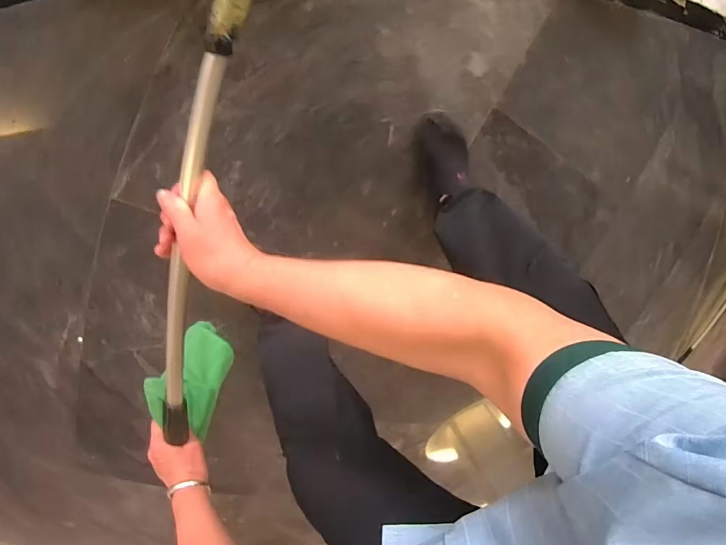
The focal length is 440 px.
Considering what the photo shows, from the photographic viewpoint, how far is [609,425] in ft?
0.635

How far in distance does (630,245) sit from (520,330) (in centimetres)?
126.0

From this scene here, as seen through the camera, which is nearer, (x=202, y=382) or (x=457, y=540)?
(x=457, y=540)

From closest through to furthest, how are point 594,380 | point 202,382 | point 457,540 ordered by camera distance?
point 594,380, point 457,540, point 202,382

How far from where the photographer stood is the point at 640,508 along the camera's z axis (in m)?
0.134

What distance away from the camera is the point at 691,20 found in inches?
33.85

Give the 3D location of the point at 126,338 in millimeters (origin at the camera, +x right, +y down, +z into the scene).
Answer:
(-522, 151, 869)

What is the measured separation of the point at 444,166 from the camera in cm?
85.7

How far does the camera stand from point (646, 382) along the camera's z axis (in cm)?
19.7

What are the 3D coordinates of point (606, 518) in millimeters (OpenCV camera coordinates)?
(101, 109, 147)

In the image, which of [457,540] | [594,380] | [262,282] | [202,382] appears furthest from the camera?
[202,382]

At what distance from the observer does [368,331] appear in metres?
0.341

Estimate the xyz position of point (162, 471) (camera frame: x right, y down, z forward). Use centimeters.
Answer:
(-28.6, 28.3, 53.3)

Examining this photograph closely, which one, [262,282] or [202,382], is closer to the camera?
[262,282]

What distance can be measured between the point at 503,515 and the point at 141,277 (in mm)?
765

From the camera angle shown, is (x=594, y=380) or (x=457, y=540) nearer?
(x=594, y=380)

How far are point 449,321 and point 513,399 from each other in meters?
0.072

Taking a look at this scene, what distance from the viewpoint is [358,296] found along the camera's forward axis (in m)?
0.336

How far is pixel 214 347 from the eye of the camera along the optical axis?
72.7cm

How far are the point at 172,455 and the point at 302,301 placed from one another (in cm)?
36.5

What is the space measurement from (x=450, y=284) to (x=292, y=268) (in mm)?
127

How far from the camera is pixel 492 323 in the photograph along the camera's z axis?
288mm

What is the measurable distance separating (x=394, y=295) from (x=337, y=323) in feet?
0.181
